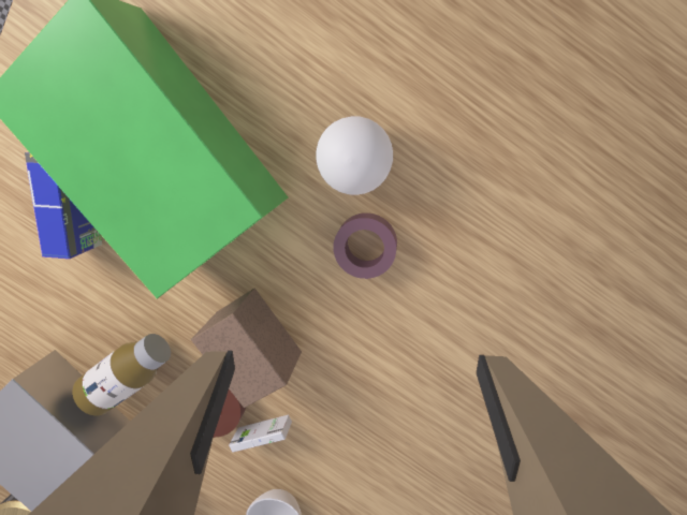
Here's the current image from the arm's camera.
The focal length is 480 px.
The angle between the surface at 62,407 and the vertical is 0°.
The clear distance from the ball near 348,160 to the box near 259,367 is 12.3 centimetres.
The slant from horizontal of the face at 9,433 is 0°.
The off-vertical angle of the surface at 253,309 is 0°.
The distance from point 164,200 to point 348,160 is 13.2 centimetres.
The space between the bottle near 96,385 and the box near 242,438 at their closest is 9.4 centimetres.
